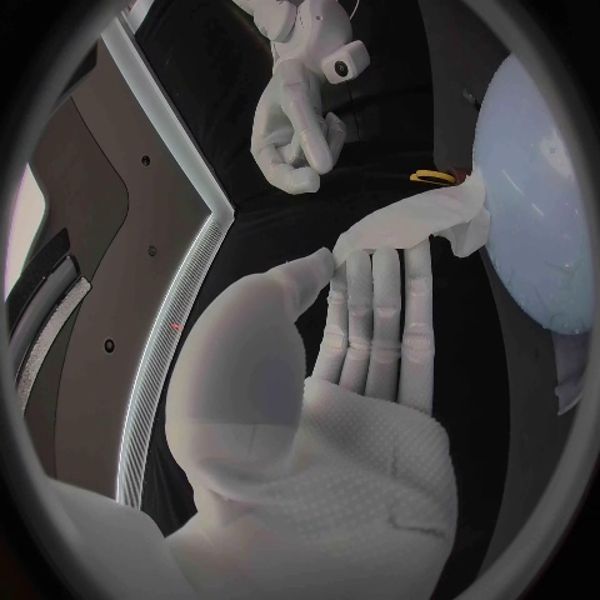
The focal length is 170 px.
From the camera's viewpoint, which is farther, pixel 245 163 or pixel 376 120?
pixel 245 163

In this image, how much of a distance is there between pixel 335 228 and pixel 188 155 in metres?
1.333

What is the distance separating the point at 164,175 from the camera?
906mm

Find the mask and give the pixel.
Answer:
[419, 225]

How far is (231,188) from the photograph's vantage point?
1.410 metres

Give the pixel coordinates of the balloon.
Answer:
(539, 201)

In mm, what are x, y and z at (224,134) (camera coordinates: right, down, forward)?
(-605, -1043, 1002)

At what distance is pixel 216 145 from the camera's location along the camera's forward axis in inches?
42.90

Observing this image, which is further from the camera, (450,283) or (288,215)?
(288,215)

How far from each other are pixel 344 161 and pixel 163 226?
4.541 ft

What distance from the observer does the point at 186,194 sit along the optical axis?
1.107 meters

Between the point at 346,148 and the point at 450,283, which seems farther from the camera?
the point at 346,148

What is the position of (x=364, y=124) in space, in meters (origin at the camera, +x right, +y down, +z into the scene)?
(0.387, -0.880, 0.795)

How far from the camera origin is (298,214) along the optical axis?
108.9 cm

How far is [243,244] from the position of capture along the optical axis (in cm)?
126.2

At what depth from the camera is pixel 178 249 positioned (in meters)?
1.112

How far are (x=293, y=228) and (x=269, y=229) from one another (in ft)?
0.720

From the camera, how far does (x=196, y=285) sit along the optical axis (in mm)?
1278

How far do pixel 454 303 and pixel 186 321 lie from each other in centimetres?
169.6
